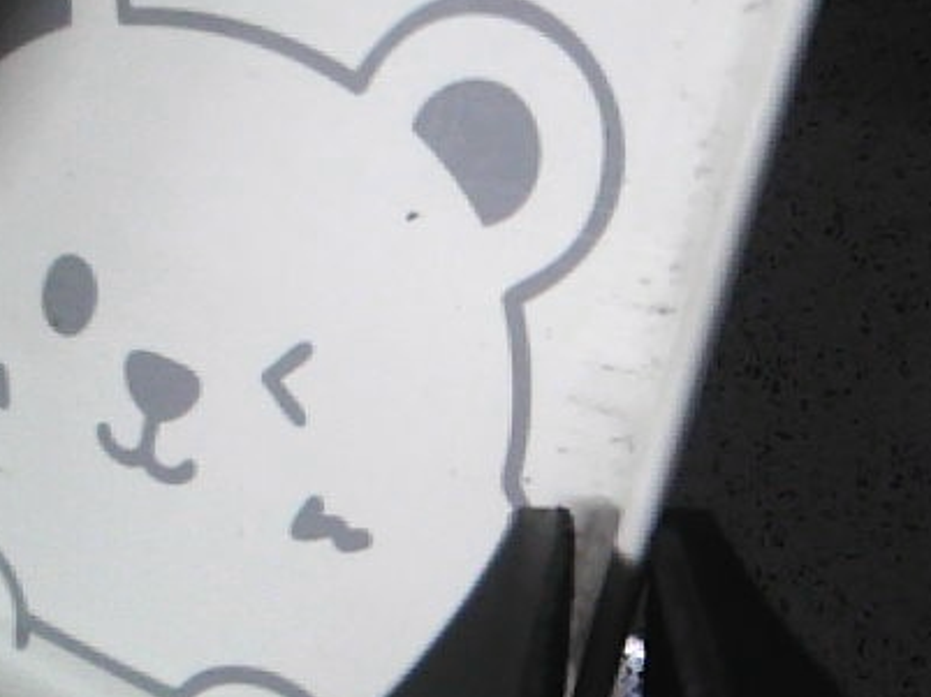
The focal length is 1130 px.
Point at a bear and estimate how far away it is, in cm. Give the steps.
Location: (209, 272)
Edges: (123, 686), (284, 36)
Span in pixels = sqrt((284 - 123)^2 + (686 - 36)^2) = 670 px
True span ≈ 8.3 cm
Depth = focal length * true span / span in pixels = 1130 * 8.3 / 670 = 14.0 cm
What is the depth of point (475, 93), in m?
0.126
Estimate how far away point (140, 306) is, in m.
0.140
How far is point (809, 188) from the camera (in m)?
0.256
